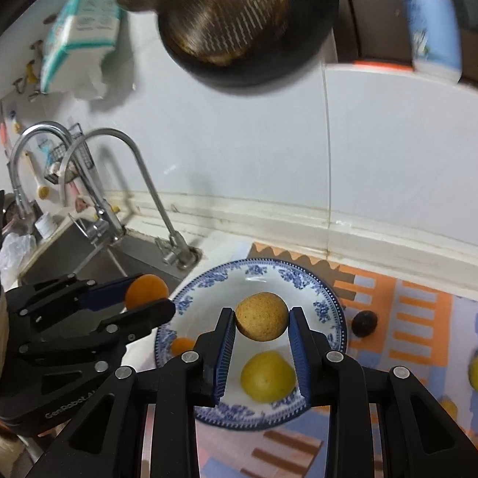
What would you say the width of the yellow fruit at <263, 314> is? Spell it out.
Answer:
Three centimetres.
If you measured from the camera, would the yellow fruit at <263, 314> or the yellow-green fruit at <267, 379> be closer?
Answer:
The yellow fruit.
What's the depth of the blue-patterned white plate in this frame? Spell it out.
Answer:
Thirty centimetres.
